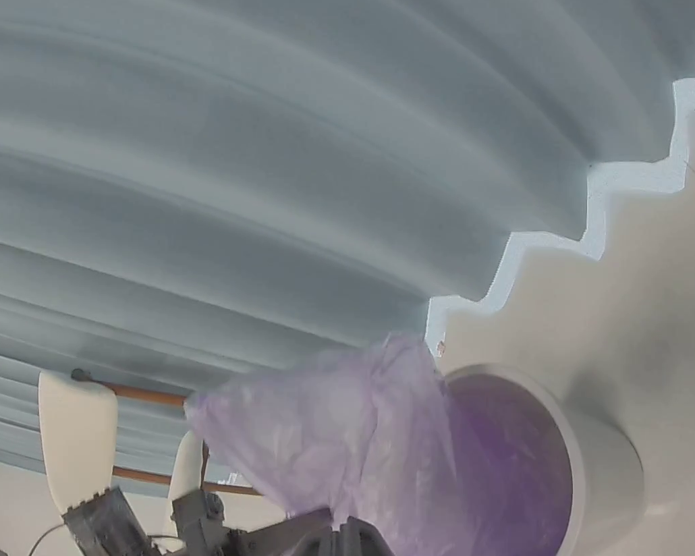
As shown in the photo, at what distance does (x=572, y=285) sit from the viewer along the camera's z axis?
485 mm

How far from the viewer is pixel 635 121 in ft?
1.222

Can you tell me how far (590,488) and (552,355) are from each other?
326 millimetres

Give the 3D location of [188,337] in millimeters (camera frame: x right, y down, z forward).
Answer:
(-327, 111, 672)

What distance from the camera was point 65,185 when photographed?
474 mm

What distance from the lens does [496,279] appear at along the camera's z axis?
0.626 meters

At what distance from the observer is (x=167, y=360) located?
2.552ft

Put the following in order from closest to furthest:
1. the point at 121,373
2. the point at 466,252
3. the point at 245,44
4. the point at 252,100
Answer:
the point at 245,44 < the point at 252,100 < the point at 466,252 < the point at 121,373

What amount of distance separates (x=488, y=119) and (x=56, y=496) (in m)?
1.201

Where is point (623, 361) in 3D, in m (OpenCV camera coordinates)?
(0.361, 0.091, 0.373)

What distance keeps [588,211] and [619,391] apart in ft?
0.902

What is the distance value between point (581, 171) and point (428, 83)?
0.282 meters

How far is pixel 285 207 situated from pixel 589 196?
17.73 inches

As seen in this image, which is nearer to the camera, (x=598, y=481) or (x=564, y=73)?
(x=598, y=481)

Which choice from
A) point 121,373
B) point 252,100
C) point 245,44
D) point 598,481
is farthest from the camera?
point 121,373

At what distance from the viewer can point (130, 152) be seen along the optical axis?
1.288ft

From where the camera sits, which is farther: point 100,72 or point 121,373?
point 121,373

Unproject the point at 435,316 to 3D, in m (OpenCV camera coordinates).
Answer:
(0.192, 0.081, 0.747)

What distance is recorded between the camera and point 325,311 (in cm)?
65.4

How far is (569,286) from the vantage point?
19.26 inches

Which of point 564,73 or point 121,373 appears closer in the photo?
point 564,73

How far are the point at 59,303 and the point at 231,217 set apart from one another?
0.392 m

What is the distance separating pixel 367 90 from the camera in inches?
14.42
